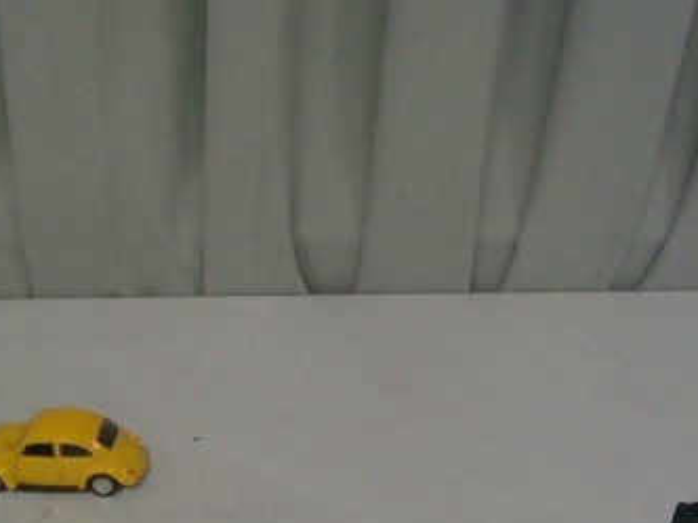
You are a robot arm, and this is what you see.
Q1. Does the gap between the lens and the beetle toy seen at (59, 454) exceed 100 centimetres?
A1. no

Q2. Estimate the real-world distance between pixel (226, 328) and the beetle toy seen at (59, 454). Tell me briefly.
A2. The distance is about 22.6 centimetres.

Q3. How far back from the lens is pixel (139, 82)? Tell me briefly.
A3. That's 57.3 centimetres.

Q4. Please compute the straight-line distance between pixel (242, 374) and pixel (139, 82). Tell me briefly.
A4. About 21.6 centimetres apart.

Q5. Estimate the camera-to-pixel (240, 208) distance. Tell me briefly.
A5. Estimated at 62.2 centimetres.

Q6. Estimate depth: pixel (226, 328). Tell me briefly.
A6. Around 65.3 centimetres.

